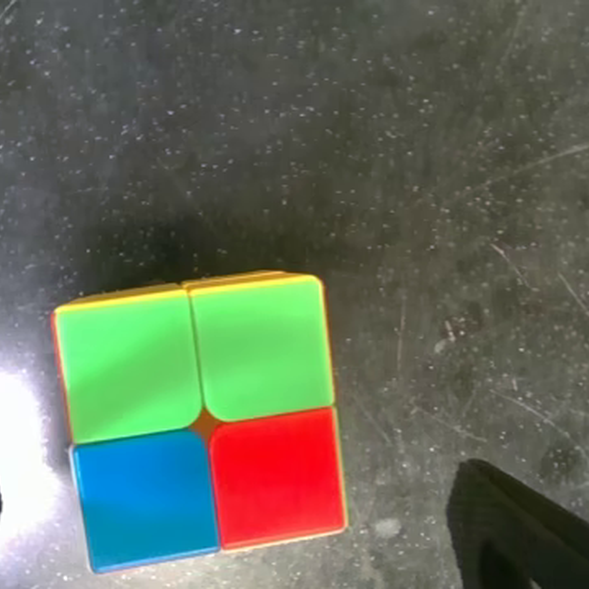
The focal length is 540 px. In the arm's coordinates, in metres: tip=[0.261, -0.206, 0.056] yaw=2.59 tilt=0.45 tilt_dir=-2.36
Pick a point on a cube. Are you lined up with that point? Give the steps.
Cube: at (193, 416)
Spot straight below the gripper: (225, 462)
Gap right in the picture ≈ -0.006 m
Gap up in the picture ≈ 0.009 m
Picture right, in the arm's axes = (cos(yaw), sin(yaw)) = (cos(2.59), sin(2.59)) = (-0.852, 0.524)
Picture up, in the arm's axes = (-sin(yaw), cos(yaw)) = (-0.524, -0.852)
Move = gap right × picture right + gap up × picture up = -0.006 × (-0.852, 0.524) + 0.009 × (-0.524, -0.852) = (0.000, -0.011) m
Target = tip + move = (0.261, -0.206) + (0.000, -0.011) = (0.261, -0.217) m
Distance to move = √(0.000² + (-0.011)²) = 0.011 m
Lined up (within 0.02 m)? 0.011 < 0.02, so yes
